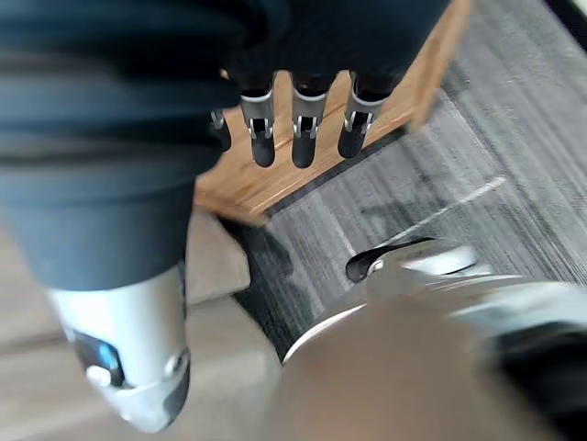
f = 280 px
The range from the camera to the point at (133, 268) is 6.0 centimetres.
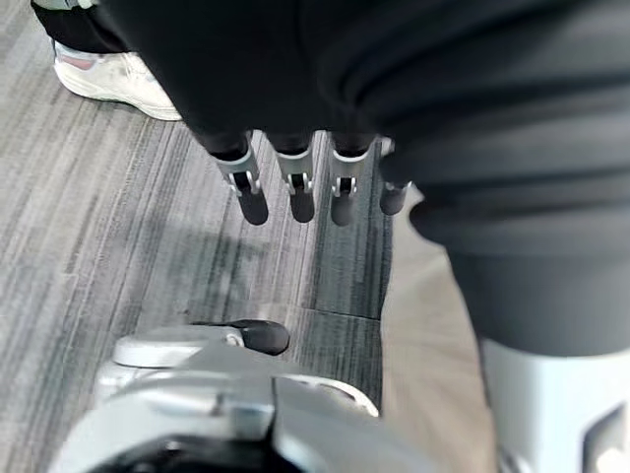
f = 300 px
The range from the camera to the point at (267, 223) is 59.5 centimetres.
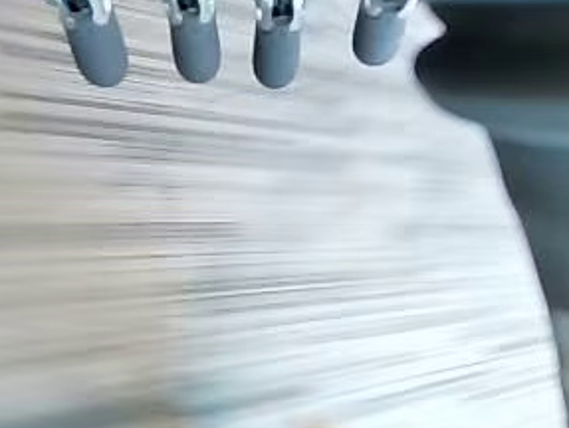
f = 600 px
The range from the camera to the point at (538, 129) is 6.9 centimetres.
